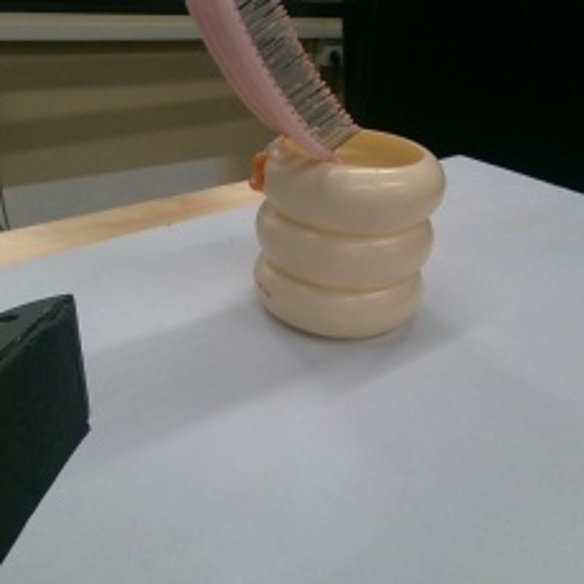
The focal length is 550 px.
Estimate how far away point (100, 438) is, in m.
0.242
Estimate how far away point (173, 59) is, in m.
1.552
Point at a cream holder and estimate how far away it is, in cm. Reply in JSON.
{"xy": [344, 224], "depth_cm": 27.5}
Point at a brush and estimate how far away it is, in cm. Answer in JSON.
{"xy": [247, 26], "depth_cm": 23.0}
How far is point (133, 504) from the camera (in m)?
0.214
